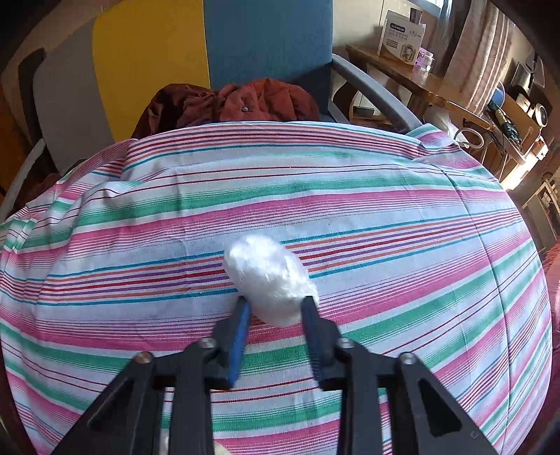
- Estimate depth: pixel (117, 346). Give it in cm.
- Depth: 12.1 cm.
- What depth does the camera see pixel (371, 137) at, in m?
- Estimated at 0.232 m.
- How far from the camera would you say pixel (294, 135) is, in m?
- About 0.209 m.
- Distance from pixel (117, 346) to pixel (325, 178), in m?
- Roughly 0.238 m in a straight line.
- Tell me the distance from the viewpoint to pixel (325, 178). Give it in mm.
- I'd say 198 mm.
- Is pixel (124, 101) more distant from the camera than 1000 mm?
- No.
